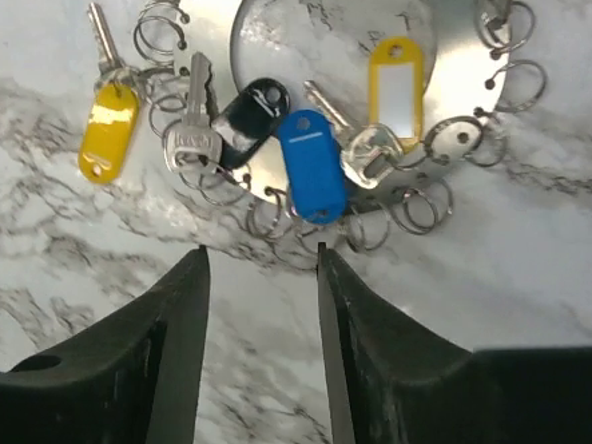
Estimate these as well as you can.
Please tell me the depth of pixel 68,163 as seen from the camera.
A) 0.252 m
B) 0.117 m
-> A)
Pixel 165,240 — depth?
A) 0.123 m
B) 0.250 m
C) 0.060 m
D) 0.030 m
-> B)
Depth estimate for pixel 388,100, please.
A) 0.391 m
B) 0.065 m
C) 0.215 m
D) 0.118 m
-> C)
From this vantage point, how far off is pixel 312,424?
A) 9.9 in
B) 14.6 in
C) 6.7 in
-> A)
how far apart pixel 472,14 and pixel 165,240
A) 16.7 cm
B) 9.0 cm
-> A)
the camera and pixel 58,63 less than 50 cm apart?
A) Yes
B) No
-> A)
